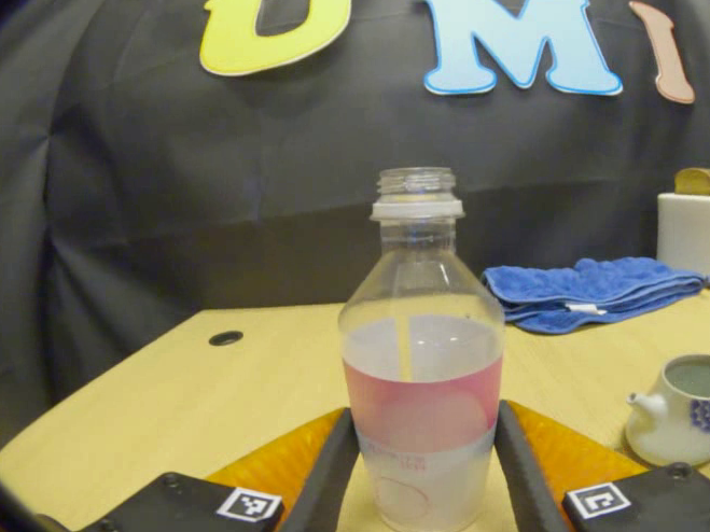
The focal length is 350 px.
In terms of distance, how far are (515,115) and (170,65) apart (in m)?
0.676

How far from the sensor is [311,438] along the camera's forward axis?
114mm

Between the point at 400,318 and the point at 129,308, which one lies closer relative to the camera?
the point at 400,318

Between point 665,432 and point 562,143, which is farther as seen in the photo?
point 562,143

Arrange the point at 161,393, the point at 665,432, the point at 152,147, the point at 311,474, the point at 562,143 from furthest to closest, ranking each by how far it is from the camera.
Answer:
the point at 152,147 → the point at 562,143 → the point at 161,393 → the point at 665,432 → the point at 311,474

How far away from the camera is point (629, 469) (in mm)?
59

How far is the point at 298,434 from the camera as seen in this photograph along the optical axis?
115 millimetres

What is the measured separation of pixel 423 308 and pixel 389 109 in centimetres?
47.8

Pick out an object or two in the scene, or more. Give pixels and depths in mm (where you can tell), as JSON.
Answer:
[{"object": "white teapot", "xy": [692, 410]}, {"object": "wooden table", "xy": [212, 405], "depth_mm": 312}, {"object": "folded blue towel", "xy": [588, 293], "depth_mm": 374}, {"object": "clear water bottle", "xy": [426, 374]}]

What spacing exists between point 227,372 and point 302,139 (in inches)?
15.65

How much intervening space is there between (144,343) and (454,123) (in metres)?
0.801

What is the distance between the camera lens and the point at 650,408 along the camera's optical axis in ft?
0.416

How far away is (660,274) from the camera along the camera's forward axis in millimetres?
345

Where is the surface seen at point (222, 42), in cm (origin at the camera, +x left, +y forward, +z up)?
(27.8, 48.8, 46.8)

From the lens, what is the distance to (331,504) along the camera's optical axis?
8.5cm

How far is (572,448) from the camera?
8.1cm

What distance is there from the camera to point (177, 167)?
55.8 centimetres

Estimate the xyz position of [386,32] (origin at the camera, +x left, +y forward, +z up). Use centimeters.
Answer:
(-3.0, 44.7, 43.7)
